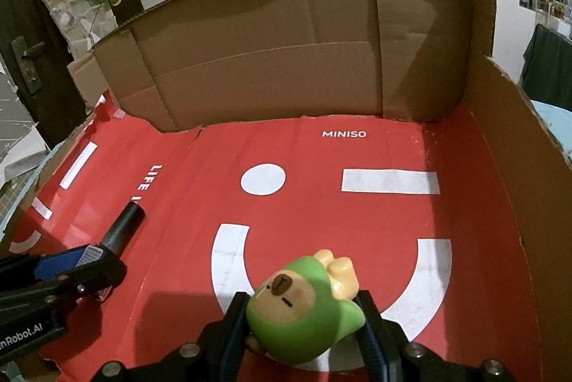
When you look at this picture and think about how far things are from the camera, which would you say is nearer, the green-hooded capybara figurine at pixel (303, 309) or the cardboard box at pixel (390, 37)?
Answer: green-hooded capybara figurine
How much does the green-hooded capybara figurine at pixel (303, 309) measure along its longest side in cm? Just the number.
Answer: 4.9
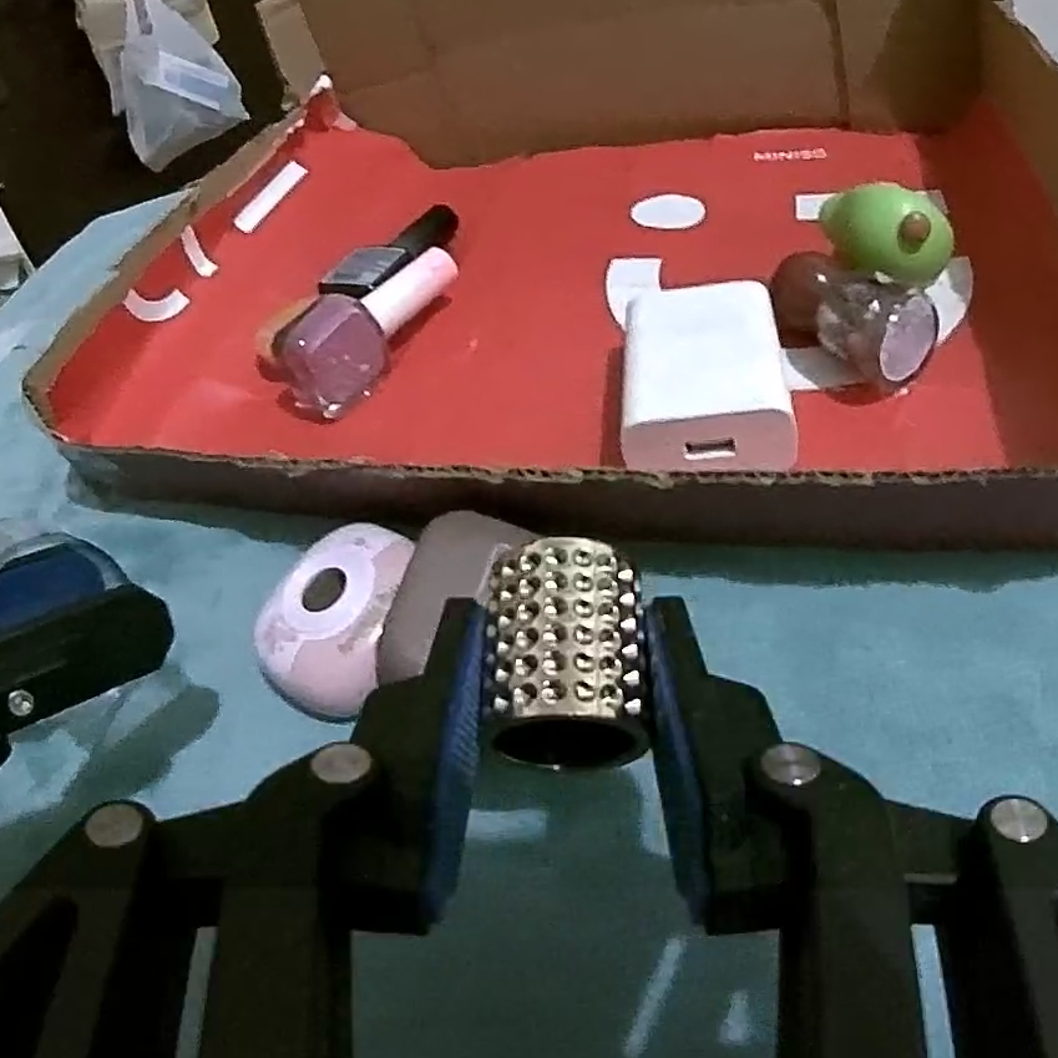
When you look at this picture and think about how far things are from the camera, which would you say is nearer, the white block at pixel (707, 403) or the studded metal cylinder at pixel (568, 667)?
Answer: studded metal cylinder
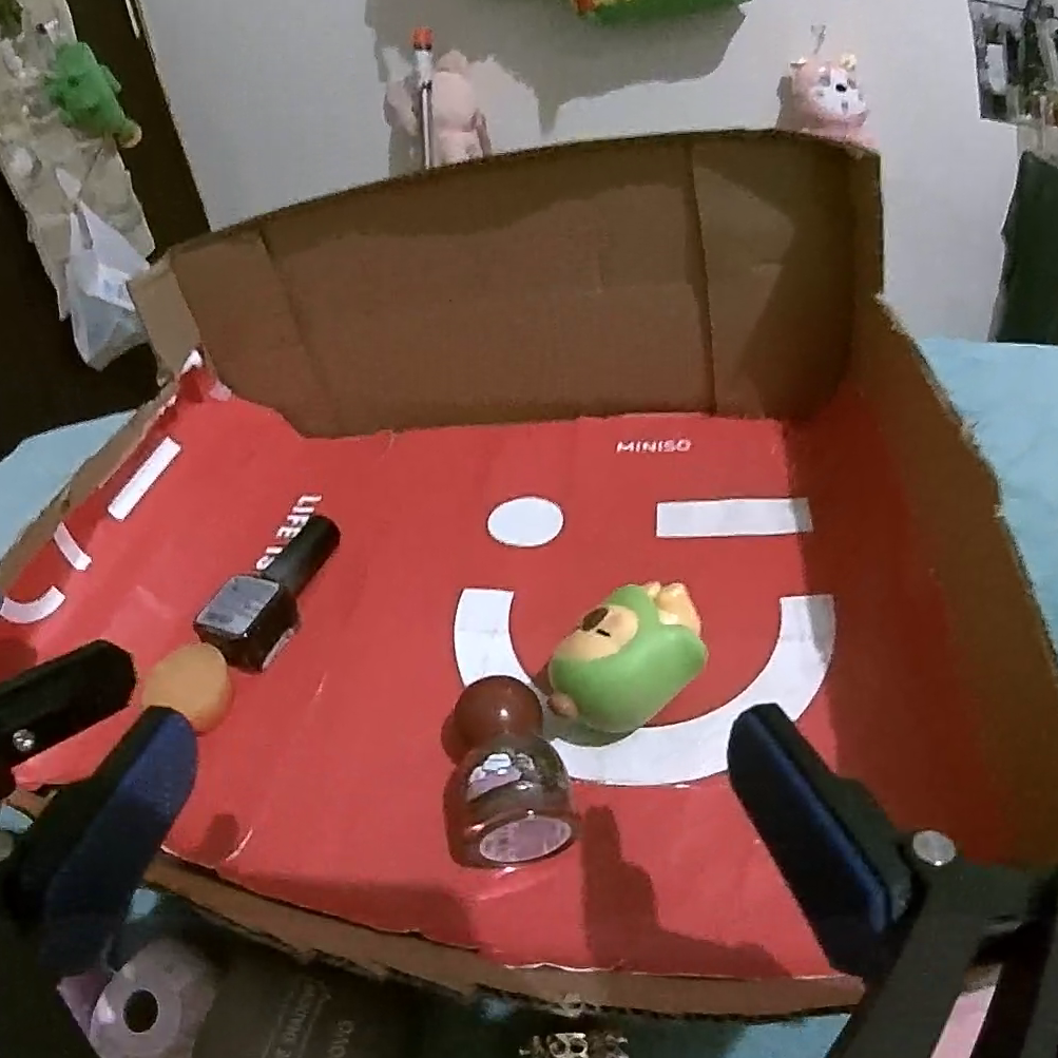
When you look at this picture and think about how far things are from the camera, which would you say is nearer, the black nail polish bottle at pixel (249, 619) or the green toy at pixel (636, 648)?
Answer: green toy
